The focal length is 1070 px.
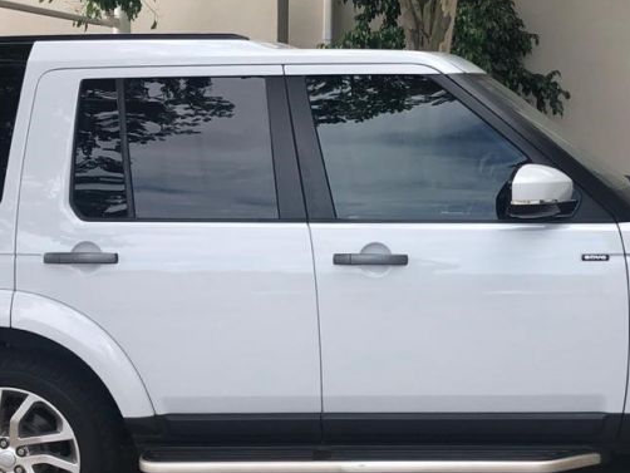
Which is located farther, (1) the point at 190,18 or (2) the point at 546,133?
(1) the point at 190,18

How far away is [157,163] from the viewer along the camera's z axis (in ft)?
13.9

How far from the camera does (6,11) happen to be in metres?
10.5

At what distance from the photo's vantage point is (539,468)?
3.96 m

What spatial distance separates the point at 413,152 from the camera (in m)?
4.16

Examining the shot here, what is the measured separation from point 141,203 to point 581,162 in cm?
172

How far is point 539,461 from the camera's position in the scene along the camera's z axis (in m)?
4.00

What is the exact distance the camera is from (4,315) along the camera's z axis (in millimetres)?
4139

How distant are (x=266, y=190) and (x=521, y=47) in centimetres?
564

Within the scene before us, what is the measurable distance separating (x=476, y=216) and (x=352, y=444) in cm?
101

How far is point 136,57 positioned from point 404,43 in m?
4.63

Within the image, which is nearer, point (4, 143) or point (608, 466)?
point (4, 143)

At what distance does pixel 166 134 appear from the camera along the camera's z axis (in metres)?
4.26

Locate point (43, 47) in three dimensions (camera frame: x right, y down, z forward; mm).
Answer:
(-1078, -751, 4343)

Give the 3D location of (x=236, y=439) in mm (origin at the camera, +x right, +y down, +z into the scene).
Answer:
(-306, 794, 4177)

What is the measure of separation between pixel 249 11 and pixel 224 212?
626 centimetres

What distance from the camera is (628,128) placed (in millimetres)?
9822

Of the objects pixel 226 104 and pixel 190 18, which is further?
pixel 190 18

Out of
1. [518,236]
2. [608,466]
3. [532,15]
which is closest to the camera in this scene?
[518,236]

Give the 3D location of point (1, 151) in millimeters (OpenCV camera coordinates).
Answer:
(-1222, -332, 4259)

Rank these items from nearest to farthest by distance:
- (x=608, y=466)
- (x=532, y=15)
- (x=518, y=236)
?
(x=518, y=236)
(x=608, y=466)
(x=532, y=15)

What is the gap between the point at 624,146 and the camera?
9.86 metres

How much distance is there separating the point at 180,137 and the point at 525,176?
4.44 ft
